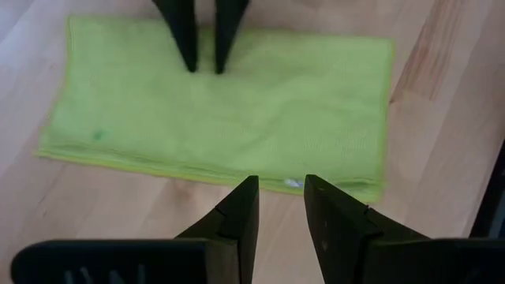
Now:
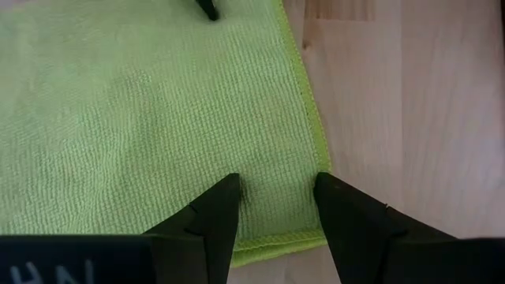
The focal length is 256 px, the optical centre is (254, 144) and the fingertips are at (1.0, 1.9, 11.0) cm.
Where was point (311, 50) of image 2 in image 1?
[393, 105]
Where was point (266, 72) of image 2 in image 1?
[364, 111]
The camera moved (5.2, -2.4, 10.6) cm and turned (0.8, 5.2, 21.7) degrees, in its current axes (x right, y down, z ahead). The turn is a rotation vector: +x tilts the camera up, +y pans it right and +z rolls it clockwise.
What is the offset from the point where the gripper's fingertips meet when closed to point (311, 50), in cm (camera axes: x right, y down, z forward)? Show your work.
Same point in image 1: (393, 105)
Lens distortion: small
Without the rotation = (393, 105) rotated by (-0.8, -5.2, -21.7) degrees = (342, 68)
Disparity in x = 342 - 311 = 31 px
Pixels from centre = 342 - 254 = 88 px
Depth = (focal length × move right - pixels from centre × move ahead) / disparity = (256 × 5.2 - 88 × 10.6) / 31 = (1331.2 - 932.8) / 31 = 398.4 / 31 = 12.9 cm
Right of the camera = (x - centre x) × depth / focal length = (311 - 254) × 12.9 / 256 = 2.9 cm
Down from the camera = (y - centre y) × depth / focal length = (50 - 144) × 12.9 / 256 = -4.7 cm
Offset = (right, down, depth) - fingertips = (2.9, -4.7, 12.9) - (1.0, 1.9, 11.0) = (1.9, -6.6, 1.9) cm
Between the fingers? no
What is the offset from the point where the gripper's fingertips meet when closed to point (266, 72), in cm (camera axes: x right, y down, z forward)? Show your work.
Same point in image 1: (364, 111)
Lens distortion: small
Without the rotation = (364, 111) rotated by (-0.8, -5.2, -21.7) degrees = (319, 83)
Disparity in x = 319 - 266 = 53 px
Pixels from centre = 319 - 254 = 65 px
Depth = (focal length × move right - pixels from centre × move ahead) / disparity = (256 × 5.2 - 65 × 10.6) / 53 = (1331.2 - 689) / 53 = 642.2 / 53 = 12.1 cm
Right of the camera = (x - centre x) × depth / focal length = (266 - 254) × 12.1 / 256 = 0.6 cm
Down from the camera = (y - centre y) × depth / focal length = (72 - 144) × 12.1 / 256 = -3.4 cm
Offset = (right, down, depth) - fingertips = (0.6, -3.4, 12.1) - (1.0, 1.9, 11.0) = (-0.4, -5.3, 1.1) cm
Between the fingers? no
